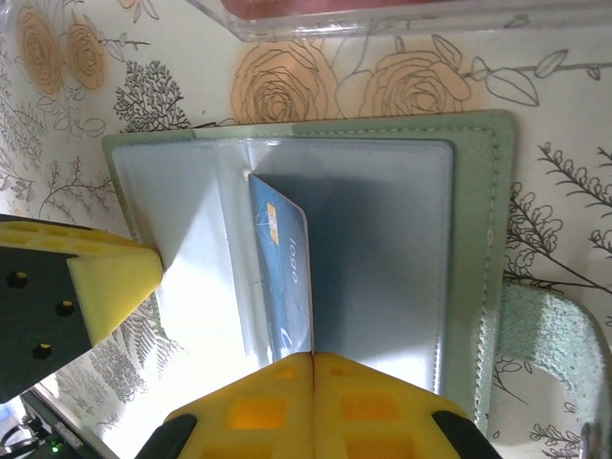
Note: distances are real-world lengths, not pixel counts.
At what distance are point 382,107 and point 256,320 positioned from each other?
0.324ft

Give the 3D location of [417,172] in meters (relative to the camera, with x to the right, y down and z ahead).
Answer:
(0.029, -0.015, 0.098)

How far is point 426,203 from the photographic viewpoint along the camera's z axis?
0.325ft

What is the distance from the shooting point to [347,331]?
0.128 meters

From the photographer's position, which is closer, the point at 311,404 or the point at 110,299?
the point at 311,404

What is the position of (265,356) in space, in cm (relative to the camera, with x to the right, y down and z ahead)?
(-1.9, 5.4, 16.0)

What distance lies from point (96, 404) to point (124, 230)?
21.1 centimetres

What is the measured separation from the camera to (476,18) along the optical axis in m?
0.080

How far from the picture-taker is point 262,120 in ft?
0.394

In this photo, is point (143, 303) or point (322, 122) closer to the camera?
point (322, 122)

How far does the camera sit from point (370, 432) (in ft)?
0.191

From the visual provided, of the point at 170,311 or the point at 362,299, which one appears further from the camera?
the point at 170,311

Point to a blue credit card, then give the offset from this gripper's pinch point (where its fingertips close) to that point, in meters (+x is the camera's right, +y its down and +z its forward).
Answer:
(283, 273), offset (-0.009, -0.021, 0.029)

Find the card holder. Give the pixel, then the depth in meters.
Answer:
(473, 191), 0.092 meters

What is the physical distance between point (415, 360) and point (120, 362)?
8.59 inches

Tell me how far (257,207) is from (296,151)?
25 millimetres

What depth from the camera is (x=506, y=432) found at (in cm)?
10.9

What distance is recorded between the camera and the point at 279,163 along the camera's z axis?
121 mm

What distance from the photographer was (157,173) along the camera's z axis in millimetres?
156
